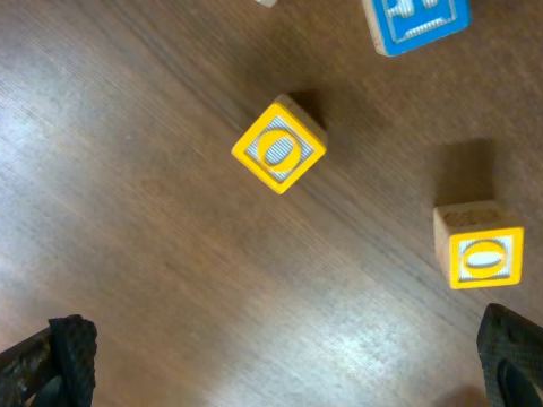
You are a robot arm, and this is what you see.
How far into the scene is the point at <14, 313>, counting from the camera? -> approx. 27.2 cm
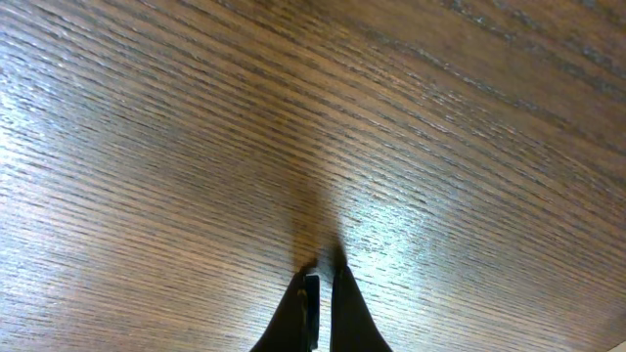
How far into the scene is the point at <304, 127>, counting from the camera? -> approx. 7.1 cm
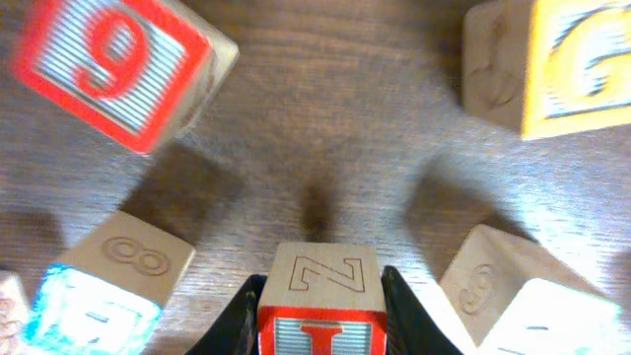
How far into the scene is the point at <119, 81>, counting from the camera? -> approx. 6.6 cm
